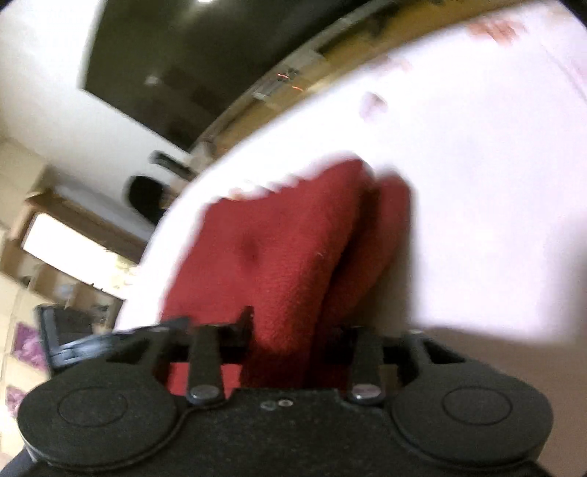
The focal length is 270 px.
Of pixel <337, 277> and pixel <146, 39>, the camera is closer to pixel <337, 277>.
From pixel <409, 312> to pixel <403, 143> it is 129 mm.
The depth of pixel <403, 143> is 181 mm.
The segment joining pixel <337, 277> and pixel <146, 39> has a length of 1005 mm.
